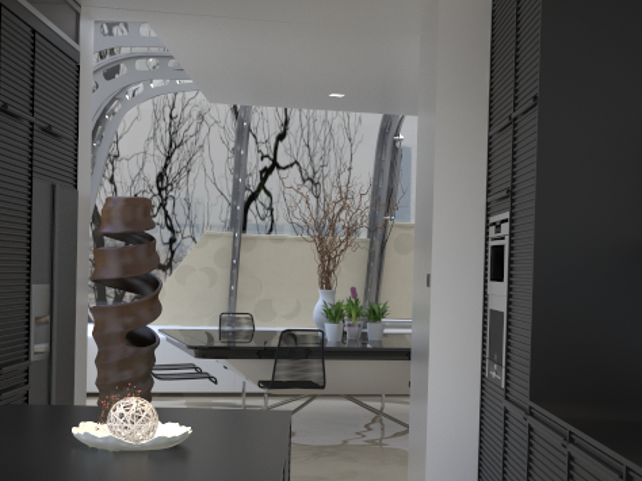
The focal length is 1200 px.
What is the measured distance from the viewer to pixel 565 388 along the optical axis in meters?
4.83

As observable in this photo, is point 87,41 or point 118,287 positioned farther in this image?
point 118,287

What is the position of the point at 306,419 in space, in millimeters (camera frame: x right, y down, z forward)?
(-130, 1637, 10924)

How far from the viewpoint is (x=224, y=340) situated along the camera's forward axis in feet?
32.7

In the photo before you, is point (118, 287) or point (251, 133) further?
point (251, 133)

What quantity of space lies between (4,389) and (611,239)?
2961mm

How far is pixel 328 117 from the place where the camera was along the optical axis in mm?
12762

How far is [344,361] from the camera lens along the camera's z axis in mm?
9815

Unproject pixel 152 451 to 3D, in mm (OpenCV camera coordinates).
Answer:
(-457, 573, 3242)

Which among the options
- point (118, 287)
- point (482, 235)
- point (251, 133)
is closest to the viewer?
point (482, 235)

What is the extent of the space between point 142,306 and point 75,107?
153 cm

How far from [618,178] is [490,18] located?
5.67ft

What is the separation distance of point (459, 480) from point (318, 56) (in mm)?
3660

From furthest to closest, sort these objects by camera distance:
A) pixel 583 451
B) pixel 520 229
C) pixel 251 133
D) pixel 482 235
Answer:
pixel 251 133 > pixel 482 235 > pixel 520 229 > pixel 583 451

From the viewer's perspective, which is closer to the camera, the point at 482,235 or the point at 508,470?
the point at 508,470

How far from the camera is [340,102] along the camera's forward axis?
36.2 ft

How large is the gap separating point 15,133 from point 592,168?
2805mm

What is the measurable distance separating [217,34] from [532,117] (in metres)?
3.52

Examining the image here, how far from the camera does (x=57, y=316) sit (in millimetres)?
6792

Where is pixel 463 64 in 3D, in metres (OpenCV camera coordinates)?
(0.74, -0.91, 6.29)

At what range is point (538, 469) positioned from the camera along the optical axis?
461cm

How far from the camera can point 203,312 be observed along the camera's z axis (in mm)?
13079

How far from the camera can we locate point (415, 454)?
23.2ft
